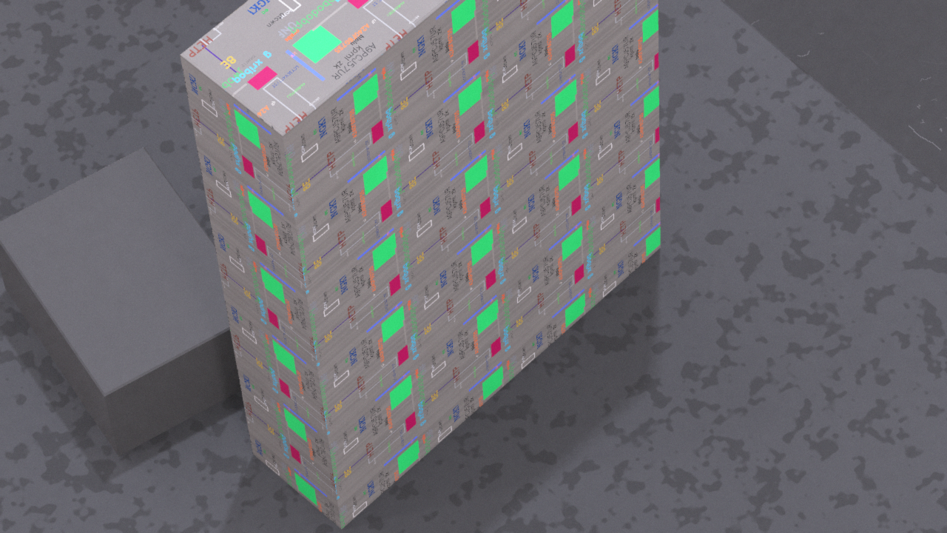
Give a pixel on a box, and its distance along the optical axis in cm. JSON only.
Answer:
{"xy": [414, 209], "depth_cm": 148.9}

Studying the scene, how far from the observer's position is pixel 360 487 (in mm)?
1602

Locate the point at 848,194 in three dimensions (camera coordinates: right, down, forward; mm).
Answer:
(171, -33, 1701)

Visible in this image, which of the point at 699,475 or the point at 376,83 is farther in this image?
the point at 699,475

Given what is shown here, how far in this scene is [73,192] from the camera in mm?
1660

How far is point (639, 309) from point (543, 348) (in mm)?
48

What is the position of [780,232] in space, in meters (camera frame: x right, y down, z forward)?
(0.139, -0.015, 1.691)

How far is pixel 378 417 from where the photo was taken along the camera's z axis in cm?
157.5

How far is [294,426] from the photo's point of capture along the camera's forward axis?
1.572 metres

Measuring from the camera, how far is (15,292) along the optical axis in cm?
167.1

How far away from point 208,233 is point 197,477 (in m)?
0.130

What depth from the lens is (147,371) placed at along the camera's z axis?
63.16 inches

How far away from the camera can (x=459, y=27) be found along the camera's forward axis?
142.9cm

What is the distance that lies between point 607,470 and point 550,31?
0.230 metres

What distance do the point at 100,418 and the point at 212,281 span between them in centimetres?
7.8

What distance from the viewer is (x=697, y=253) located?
168.7 cm

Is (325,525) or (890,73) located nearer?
(325,525)
